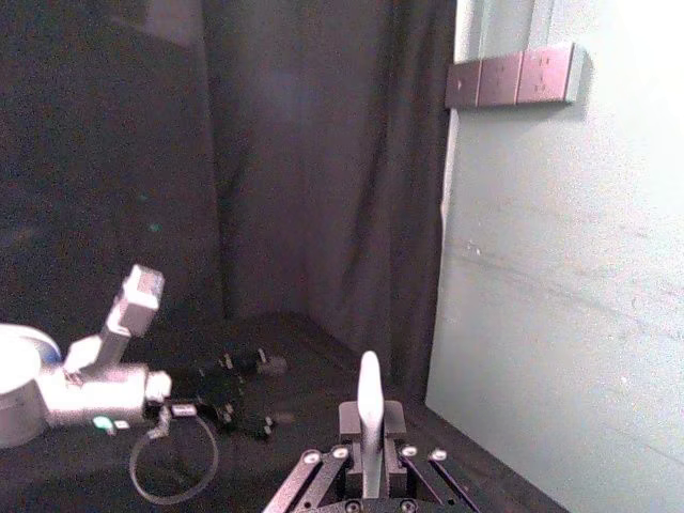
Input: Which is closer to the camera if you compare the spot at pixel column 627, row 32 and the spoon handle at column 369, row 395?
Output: spoon handle at column 369, row 395
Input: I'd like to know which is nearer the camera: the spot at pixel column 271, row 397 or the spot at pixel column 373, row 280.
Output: spot at pixel column 271, row 397
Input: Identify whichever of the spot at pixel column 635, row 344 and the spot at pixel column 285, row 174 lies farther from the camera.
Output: spot at pixel column 285, row 174
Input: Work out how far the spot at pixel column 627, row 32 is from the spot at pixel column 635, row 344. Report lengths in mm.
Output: 475
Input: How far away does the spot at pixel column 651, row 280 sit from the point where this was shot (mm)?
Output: 630
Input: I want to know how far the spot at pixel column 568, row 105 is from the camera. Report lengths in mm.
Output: 701
